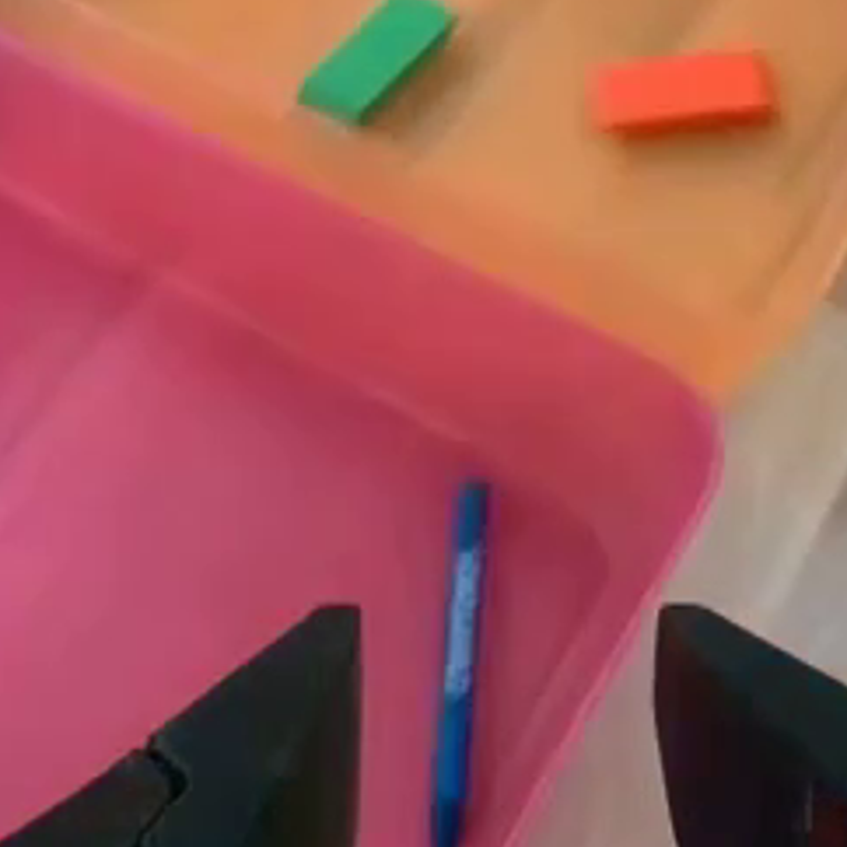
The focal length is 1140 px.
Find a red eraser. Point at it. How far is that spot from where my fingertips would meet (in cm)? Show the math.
Where the fingertips would meet: pixel (529, 664), depth ≈ 11.0 cm
Red eraser: pixel (701, 89), depth ≈ 29.9 cm
Ahead = object depth − fingertip depth = 29.9 − 11.0 = 18.9 cm
Right of the fingertips ≈ 6.3 cm
Down from the fingertips ≈ -11.9 cm
Distance = √(ahead² + right² + down²) = √(18.9² + 6.3² + (-11.9)²) = 23.2 cm
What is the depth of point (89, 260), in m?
0.299
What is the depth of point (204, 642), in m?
0.263
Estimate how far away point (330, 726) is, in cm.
8.3
